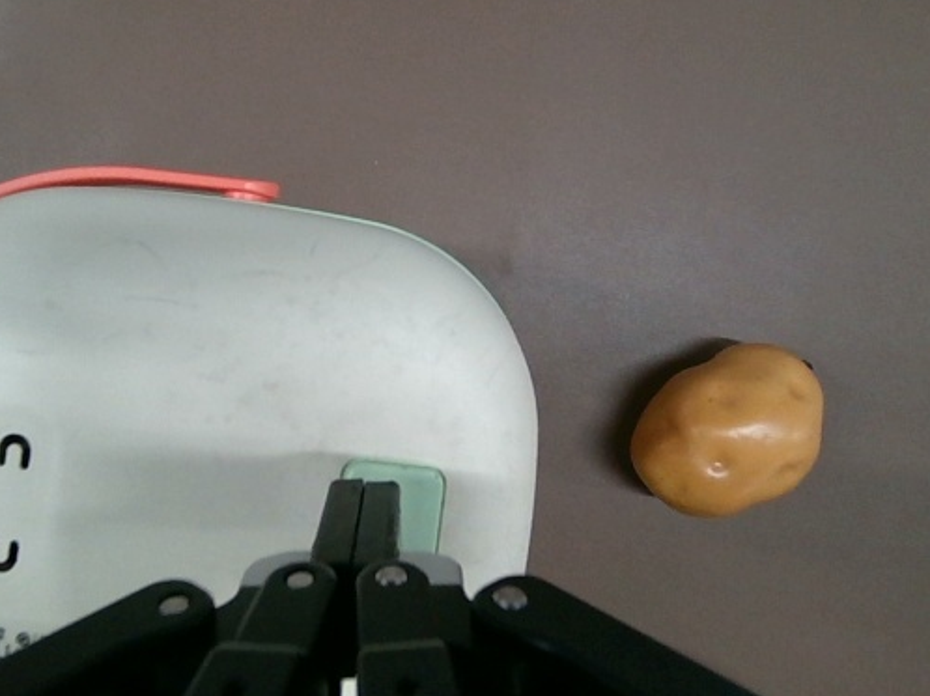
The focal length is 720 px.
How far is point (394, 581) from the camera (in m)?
0.111
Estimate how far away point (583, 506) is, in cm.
36.2
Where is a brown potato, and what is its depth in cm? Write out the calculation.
Location: (727, 439)
Edges: (643, 479), (820, 387)
Size in the image = √((820 - 643)² + (479 - 387)²) = 199 px
Real size ≈ 8.9 cm
Depth = focal length · real size / size in the image = 720 · 8.9 / 199 = 32.2 cm
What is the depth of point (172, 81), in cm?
36.6
